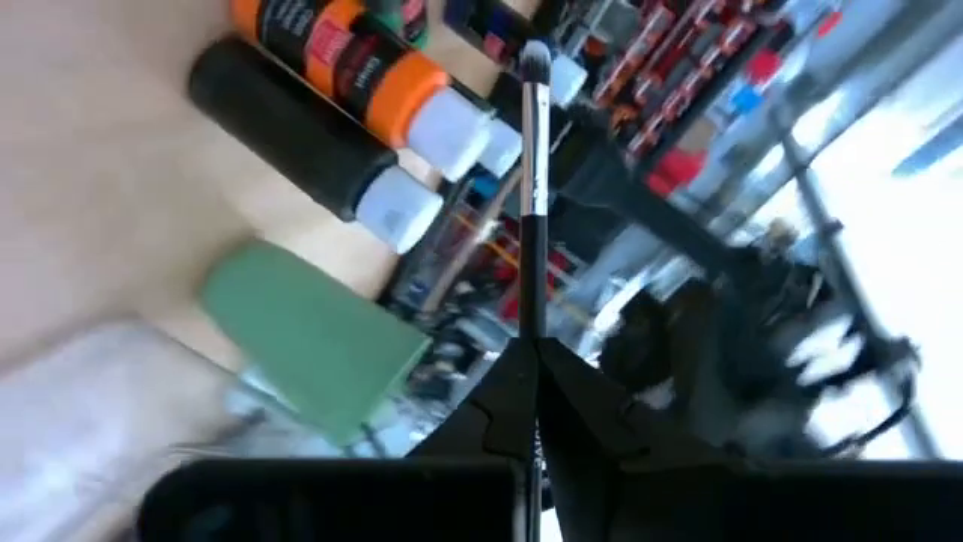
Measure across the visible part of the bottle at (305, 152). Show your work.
Actual size: about 3.0 cm
Endpoints: (287, 177), (338, 110)
Size in the image = sqrt((338 - 287)^2 + (177 - 110)^2) = 84 px
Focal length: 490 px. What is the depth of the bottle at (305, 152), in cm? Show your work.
Depth = focal length * actual size / size in the image = 490 * 3.0 / 84 = 17.5 cm
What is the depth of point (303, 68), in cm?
16.3
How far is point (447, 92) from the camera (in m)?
0.159
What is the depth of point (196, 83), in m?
0.167
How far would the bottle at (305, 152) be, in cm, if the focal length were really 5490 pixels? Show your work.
Depth = focal length * actual size / size in the image = 5490 * 3.0 / 84 = 196.1 cm
